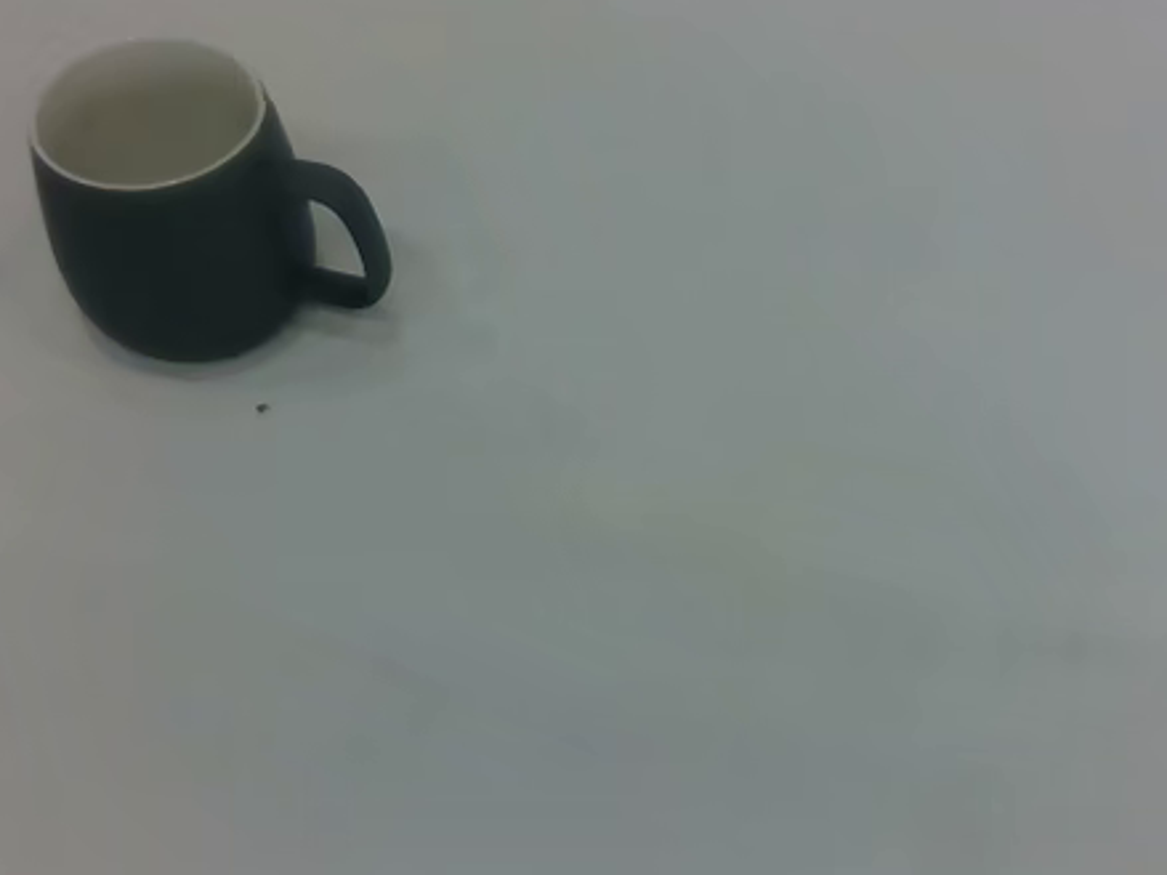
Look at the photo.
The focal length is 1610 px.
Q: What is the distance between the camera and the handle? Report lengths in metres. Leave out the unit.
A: 0.566
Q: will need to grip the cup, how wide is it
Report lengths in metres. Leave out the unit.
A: 0.091
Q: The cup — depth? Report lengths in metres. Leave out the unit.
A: 0.529
